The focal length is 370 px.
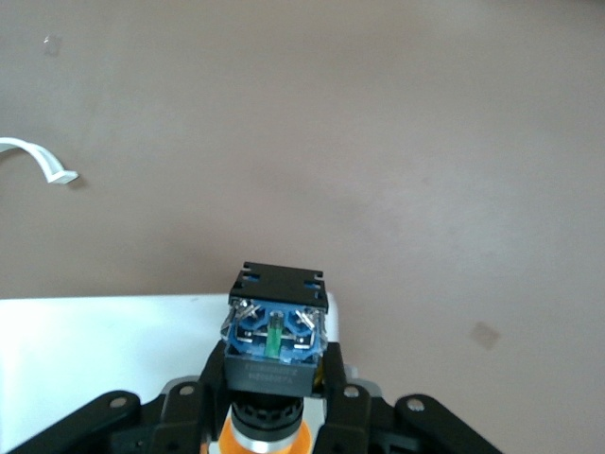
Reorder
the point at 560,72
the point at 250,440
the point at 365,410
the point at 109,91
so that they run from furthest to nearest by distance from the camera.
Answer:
the point at 109,91 > the point at 560,72 > the point at 250,440 > the point at 365,410

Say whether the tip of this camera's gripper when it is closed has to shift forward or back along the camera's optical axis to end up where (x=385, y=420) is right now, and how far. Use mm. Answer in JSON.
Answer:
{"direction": "back", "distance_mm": 55}

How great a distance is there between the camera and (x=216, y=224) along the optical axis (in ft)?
1.565

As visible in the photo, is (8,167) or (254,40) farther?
(8,167)

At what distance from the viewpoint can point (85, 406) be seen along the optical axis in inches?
4.21

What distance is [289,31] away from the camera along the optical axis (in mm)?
474

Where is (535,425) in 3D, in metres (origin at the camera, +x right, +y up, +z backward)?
(0.272, -0.232, -0.427)

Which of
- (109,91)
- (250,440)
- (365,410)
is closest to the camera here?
(365,410)

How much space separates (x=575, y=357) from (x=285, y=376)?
0.448 m

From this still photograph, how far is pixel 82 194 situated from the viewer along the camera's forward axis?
50.0 cm

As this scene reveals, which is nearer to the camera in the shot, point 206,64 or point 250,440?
point 250,440

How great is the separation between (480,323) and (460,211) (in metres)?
0.136

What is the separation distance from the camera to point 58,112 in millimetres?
507

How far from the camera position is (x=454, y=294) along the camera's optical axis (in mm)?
441

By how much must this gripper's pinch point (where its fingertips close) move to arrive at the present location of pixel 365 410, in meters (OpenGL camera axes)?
(0.029, 0.006, 0.056)

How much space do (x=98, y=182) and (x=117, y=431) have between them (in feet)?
1.553

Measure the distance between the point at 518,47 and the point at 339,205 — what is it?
0.289 m

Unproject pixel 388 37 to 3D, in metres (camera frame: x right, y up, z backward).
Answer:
(0.106, 0.241, -0.459)

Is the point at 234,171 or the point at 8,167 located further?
the point at 8,167

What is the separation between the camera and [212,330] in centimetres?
41.3

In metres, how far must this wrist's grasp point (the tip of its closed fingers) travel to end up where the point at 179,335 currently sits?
0.291

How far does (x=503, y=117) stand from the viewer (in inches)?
17.30

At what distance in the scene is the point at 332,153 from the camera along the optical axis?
46.3 centimetres

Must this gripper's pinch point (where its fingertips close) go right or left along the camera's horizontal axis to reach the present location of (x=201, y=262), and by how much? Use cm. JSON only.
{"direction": "left", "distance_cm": 12.4}

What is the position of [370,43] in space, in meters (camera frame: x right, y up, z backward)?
(0.083, 0.235, -0.462)

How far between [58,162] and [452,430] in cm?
57.6

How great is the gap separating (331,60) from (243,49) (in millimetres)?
118
